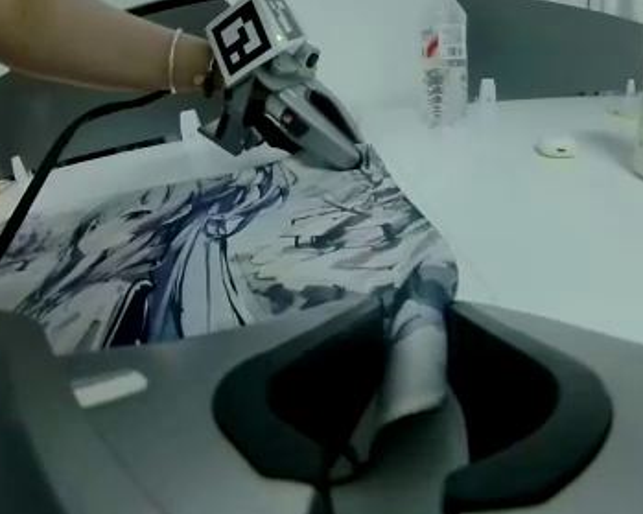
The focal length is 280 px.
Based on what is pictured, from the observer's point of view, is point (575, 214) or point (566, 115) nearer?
point (575, 214)

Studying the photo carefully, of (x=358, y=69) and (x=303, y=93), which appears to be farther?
(x=358, y=69)

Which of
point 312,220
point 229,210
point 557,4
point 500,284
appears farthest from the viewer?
point 557,4

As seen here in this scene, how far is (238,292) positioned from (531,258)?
0.573 ft

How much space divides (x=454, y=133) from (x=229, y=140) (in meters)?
0.29

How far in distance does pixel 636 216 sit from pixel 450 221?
0.15m

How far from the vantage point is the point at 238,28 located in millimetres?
202

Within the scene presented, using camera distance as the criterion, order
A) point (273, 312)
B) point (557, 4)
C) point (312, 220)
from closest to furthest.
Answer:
point (273, 312) < point (312, 220) < point (557, 4)

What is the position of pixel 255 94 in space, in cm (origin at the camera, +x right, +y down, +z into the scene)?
(-7.0, -14.3, 23.6)

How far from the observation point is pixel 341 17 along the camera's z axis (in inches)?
18.17

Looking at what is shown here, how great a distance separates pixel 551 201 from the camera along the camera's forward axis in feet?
0.55

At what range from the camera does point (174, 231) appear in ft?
0.80

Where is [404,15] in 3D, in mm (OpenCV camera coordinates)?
(151, -529, 446)

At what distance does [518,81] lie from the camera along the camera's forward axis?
1.437ft

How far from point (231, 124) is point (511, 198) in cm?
28.0

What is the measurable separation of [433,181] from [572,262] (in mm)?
146

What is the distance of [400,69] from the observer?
526mm

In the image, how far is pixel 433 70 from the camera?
1.017ft

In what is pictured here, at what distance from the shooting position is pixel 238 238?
21.8 cm

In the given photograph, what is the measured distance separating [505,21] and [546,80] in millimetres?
196

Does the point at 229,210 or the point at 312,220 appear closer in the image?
the point at 312,220

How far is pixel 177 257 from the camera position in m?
0.21

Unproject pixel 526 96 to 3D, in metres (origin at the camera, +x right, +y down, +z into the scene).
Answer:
(0.474, -0.365, 0.460)
